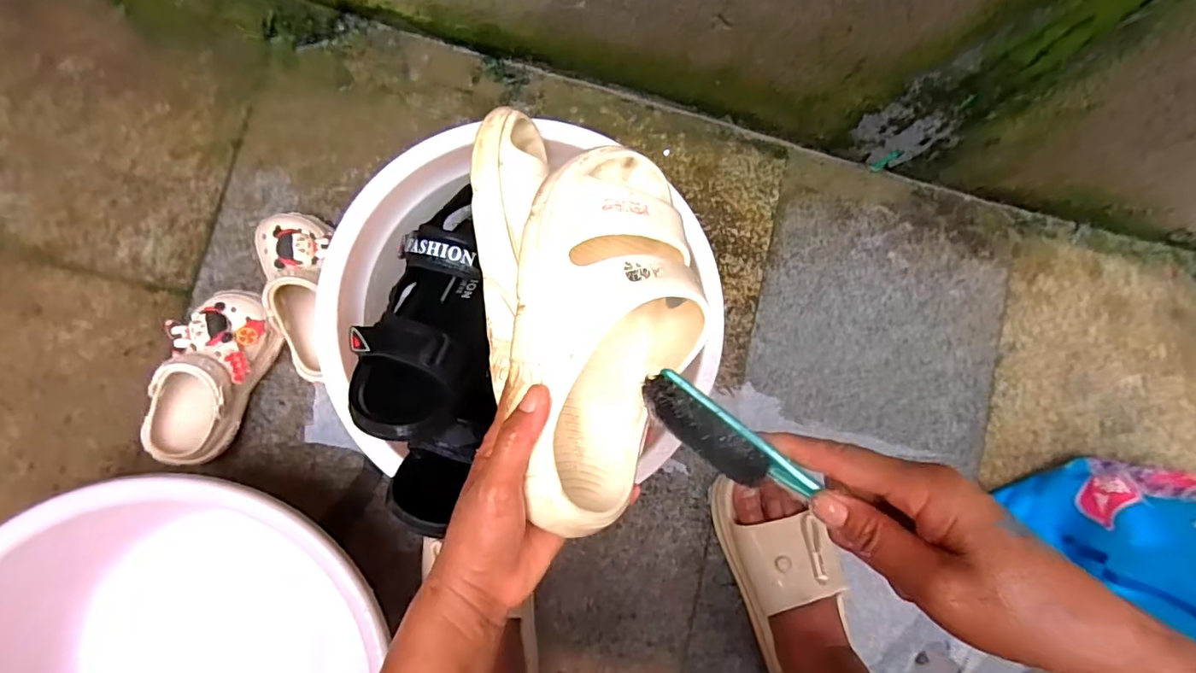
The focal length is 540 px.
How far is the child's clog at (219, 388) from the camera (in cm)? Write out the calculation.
Edges: (246, 290), (156, 461)
Real span across the line of sight ≈ 19.0 cm
Span in pixels = √((246 - 156)² + (461 - 290)²) = 193 px
Distance from the camera = focal length · real span / span in pixels = 540 · 19.0 / 193 = 53.2 cm
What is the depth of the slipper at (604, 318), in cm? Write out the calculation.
Edges: (626, 147), (580, 536)
Real span across the line of sight ≈ 26.3 cm
Span in pixels = √((626 - 580)² + (536 - 147)²) = 392 px
Distance from the camera = focal length · real span / span in pixels = 540 · 26.3 / 392 = 36.2 cm
